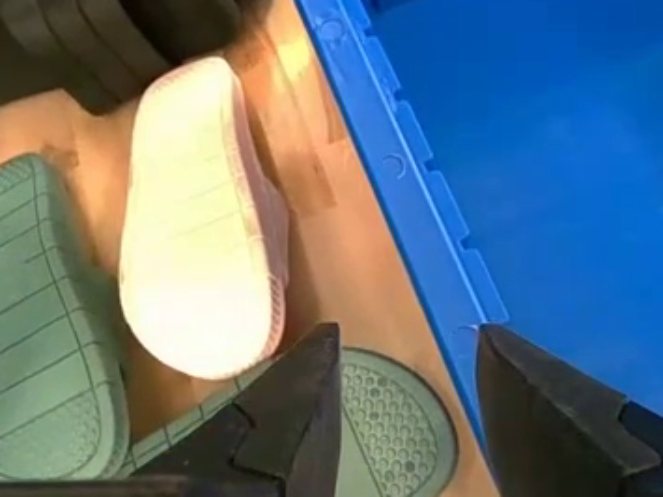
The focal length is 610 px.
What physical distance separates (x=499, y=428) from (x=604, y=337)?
0.30 m

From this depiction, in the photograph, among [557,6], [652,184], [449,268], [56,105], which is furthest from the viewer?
[56,105]

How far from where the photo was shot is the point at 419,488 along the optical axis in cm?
29.8

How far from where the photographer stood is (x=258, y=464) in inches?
2.39

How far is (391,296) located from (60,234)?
0.721ft

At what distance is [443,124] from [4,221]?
30.8cm

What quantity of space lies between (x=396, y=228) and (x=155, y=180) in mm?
246

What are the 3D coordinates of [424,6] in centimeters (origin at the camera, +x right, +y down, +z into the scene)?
(7.3, -18.7, 46.4)

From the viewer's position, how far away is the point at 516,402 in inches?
3.38

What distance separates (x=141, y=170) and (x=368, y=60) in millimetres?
233

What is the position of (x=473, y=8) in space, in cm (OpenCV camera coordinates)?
(10.8, -18.3, 45.5)

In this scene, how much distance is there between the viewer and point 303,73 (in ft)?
1.55

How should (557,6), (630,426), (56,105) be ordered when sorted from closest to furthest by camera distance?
(630,426) < (557,6) < (56,105)

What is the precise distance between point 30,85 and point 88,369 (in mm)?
263

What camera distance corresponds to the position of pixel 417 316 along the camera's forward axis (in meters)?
0.39

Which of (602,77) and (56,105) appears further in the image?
(56,105)

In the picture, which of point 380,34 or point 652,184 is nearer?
point 652,184

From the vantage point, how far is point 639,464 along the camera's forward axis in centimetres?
5.9

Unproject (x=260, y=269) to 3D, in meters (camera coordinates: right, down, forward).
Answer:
(-0.039, 0.012, 0.342)

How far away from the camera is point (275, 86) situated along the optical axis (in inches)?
18.59

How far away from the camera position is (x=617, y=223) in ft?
1.25

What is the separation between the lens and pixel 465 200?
0.41 m
